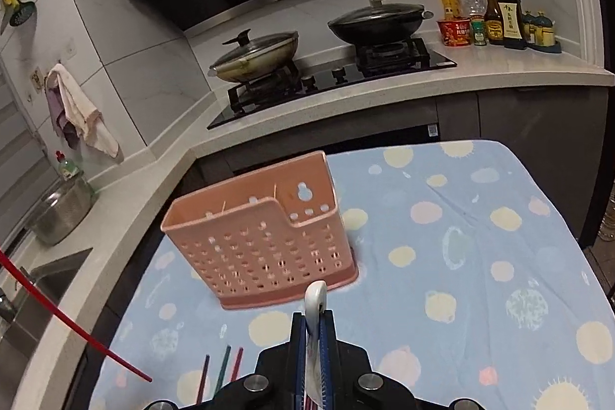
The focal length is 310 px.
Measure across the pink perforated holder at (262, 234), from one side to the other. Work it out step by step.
True size ≈ 15.8 cm
Opposite edges: (238, 176), (277, 303)
Apparent size = sqrt((277 - 238)^2 + (303 - 176)^2) = 133 px
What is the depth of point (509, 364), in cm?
22.9
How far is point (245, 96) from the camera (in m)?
0.943
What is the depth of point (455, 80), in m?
0.615
